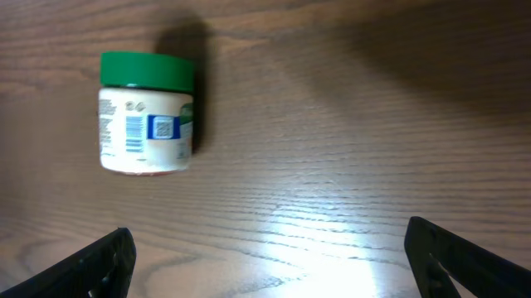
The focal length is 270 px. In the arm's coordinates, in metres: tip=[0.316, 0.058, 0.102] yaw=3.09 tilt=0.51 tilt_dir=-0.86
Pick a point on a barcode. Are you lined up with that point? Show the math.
Barcode: at (133, 121)
Spot straight below the gripper: (319, 184)
Offset right in the picture ≈ -0.112 m
Offset up in the picture ≈ 0.046 m
Picture right, in the arm's axes = (cos(yaw), sin(yaw)) = (cos(3.09), sin(3.09)) = (-0.999, 0.052)
Picture up, in the arm's axes = (-sin(yaw), cos(yaw)) = (-0.052, -0.999)
Move = offset right × picture right + offset up × picture up = -0.112 × (-0.999, 0.052) + 0.046 × (-0.052, -0.999) = (0.109, -0.052) m
New position = tip + move = (0.316, 0.058) + (0.109, -0.052) = (0.425, 0.006) m
Length of the move = √(0.109² + (-0.052)²) = 0.121 m
Lined up (within 0.02 m)? 0.121 ≥ 0.02, so no
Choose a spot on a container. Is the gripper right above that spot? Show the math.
Container: at (146, 108)
Spot straight below the gripper: (319, 184)
Offset right in the picture ≈ -0.105 m
Offset up in the picture ≈ 0.056 m
Picture right, in the arm's axes = (cos(yaw), sin(yaw)) = (cos(3.09), sin(3.09)) = (-0.999, 0.052)
Picture up, in the arm's axes = (-sin(yaw), cos(yaw)) = (-0.052, -0.999)
Move = offset right × picture right + offset up × picture up = -0.105 × (-0.999, 0.052) + 0.056 × (-0.052, -0.999) = (0.102, -0.061) m
New position = tip + move = (0.316, 0.058) + (0.102, -0.061) = (0.418, -0.003) m
Length of the move = √(0.102² + (-0.061)²) = 0.119 m
Lined up (within 0.02 m)? 0.119 ≥ 0.02, so no
